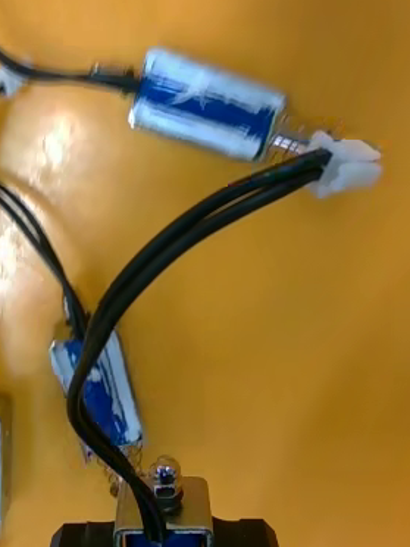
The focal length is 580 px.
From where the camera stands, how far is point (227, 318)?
0.450 feet

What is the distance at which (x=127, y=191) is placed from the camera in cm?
13.0

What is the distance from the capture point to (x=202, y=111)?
0.116 meters

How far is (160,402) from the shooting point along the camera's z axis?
0.139 m

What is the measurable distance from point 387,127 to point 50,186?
0.250 ft

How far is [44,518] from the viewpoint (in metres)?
0.143

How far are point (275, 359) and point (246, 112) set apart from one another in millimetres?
58

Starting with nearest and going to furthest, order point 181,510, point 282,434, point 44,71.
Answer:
1. point 181,510
2. point 44,71
3. point 282,434

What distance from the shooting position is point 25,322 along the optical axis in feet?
0.437

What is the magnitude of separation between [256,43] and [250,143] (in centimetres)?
2.4

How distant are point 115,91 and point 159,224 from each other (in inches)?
1.21

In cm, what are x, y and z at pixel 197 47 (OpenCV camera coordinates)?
(-0.2, -4.9, 12.4)

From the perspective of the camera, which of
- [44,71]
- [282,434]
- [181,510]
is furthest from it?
[282,434]

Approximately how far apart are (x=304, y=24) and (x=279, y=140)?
25 millimetres

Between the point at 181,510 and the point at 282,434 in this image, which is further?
the point at 282,434

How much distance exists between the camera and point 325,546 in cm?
14.9

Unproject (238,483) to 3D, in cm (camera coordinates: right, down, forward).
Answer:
(0.8, 5.2, 14.5)

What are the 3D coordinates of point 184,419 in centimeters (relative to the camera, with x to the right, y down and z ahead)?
(-0.5, 3.5, 14.0)

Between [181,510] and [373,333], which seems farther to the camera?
[373,333]

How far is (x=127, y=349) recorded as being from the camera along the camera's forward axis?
13.6 centimetres

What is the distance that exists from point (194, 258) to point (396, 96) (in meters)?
0.057

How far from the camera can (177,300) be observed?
135mm

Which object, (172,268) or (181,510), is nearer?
(181,510)
